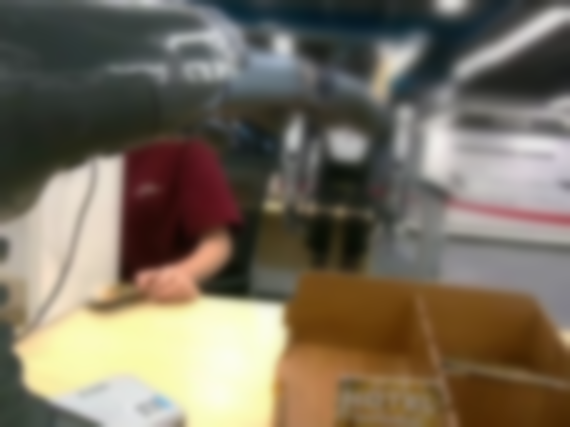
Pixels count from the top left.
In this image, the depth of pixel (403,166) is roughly 212.1 centimeters.
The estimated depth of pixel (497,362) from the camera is 32.3 centimeters.
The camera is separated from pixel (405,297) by 32.0 centimeters.
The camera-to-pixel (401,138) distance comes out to 212.9 centimeters.
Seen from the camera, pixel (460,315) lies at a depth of 31.9 centimeters.
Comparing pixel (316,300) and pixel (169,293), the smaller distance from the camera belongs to pixel (316,300).
